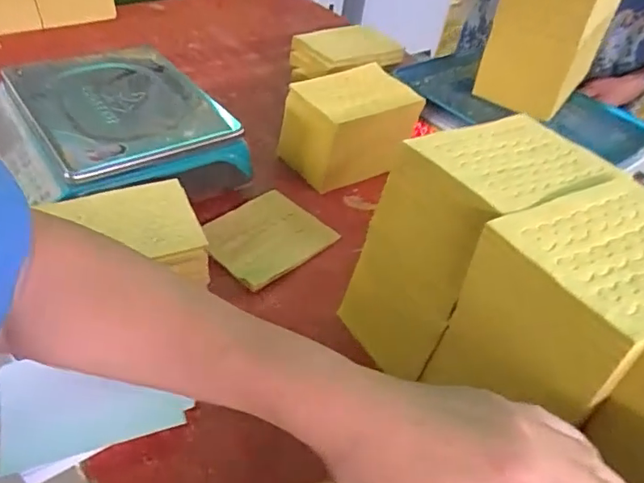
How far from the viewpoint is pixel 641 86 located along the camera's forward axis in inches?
40.25

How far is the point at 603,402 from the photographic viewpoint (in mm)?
375

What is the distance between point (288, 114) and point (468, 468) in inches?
24.04

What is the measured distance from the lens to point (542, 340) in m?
0.406

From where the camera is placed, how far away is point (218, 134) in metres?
0.623

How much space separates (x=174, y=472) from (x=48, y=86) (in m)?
0.530

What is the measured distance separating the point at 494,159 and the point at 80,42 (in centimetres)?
88.4

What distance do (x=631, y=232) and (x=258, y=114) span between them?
0.646 m

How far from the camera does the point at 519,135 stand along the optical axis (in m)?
0.517

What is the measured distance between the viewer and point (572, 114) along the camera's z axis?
0.825m

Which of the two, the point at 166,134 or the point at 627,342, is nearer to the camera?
the point at 627,342

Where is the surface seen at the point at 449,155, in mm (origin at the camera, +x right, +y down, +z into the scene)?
(107, -74, 465)

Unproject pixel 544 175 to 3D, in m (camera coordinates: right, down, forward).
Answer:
(0.184, -0.056, 0.467)

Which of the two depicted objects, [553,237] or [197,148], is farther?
[197,148]

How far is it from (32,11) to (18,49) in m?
0.081

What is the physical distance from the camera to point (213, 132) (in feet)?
2.035

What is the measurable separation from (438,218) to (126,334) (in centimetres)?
28.7

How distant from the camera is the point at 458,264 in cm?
46.4

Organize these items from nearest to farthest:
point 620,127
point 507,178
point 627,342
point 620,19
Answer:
point 627,342 → point 507,178 → point 620,127 → point 620,19

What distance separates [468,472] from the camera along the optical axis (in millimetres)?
221

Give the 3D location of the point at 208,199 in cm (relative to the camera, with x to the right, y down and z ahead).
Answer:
(-14.8, -5.4, 67.3)

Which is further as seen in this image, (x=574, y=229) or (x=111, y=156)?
(x=111, y=156)

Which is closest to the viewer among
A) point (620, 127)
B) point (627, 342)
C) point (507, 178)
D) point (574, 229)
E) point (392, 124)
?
point (627, 342)
